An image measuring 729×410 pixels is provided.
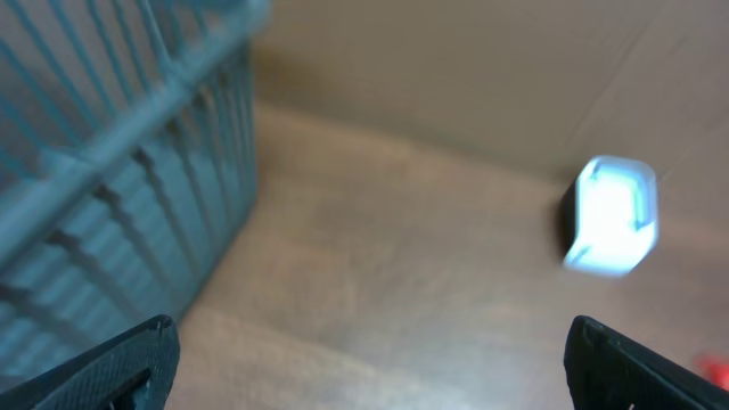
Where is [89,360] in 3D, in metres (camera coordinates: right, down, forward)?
(-0.051, 0.028, 0.067)

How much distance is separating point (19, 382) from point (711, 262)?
2.543 ft

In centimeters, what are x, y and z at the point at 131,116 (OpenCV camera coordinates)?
(-14.5, -5.5, 22.7)

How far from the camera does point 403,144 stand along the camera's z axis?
2.144 feet

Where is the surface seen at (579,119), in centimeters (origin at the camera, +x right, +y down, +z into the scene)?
(30.4, -12.5, 52.6)

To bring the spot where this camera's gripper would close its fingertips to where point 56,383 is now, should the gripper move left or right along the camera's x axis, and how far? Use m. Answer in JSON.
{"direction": "left", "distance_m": 0.050}

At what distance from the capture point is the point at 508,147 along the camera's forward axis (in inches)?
23.60

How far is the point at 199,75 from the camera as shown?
26.6 cm

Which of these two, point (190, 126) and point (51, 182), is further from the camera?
point (190, 126)

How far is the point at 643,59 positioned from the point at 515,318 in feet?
1.157

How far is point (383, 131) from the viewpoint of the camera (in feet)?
2.163

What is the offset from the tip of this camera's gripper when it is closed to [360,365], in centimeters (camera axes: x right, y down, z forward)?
(-0.6, 14.2, 31.3)

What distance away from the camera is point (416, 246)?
1.692ft

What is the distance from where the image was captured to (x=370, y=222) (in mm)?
536

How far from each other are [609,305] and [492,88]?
336 mm

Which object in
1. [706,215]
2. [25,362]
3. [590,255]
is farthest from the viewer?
[706,215]

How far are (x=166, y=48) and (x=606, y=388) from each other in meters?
0.458

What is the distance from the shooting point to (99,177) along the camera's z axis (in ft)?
0.689

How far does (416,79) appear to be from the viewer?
0.564 metres

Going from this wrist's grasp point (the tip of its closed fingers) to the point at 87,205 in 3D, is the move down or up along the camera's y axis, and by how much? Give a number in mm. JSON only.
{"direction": "up", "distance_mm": 34}

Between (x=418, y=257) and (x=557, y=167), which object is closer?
(x=418, y=257)

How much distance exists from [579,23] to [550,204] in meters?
0.266

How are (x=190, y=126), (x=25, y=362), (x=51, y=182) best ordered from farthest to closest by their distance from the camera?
(x=190, y=126)
(x=25, y=362)
(x=51, y=182)

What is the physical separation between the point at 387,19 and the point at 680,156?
1.496ft

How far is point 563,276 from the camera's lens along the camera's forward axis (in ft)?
1.651

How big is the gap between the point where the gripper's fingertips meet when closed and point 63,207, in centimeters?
19.1

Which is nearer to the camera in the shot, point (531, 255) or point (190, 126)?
point (190, 126)
